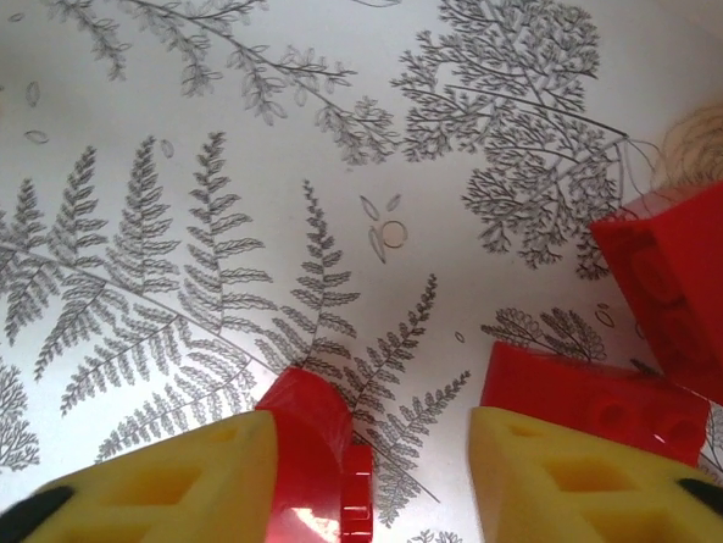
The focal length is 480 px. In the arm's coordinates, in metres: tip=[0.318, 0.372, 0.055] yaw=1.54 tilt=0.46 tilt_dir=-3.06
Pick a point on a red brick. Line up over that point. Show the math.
Red brick: pixel (305, 426)
Going straight down, the gripper lands at: (378, 380)
Offset right in the image ~ -0.014 m
Offset up in the image ~ 0.001 m
Image right, in the arm's axes = (cos(yaw), sin(yaw)) = (cos(1.54), sin(1.54)) = (0.031, 1.000)
Image up, in the arm's axes = (-sin(yaw), cos(yaw)) = (-1.000, 0.031)
Move = offset right * image right + offset up * image up = -0.014 * (0.031, 1.000) + 0.001 * (-1.000, 0.031) = (-0.001, -0.014) m
Goal = tip + move = (0.318, 0.372) + (-0.001, -0.014) = (0.317, 0.358) m
Length of the move = sqrt((-0.001)**2 + (-0.014)**2) = 0.014 m
Lined up before moving (within 0.02 m)? 0.014 < 0.02, so yes
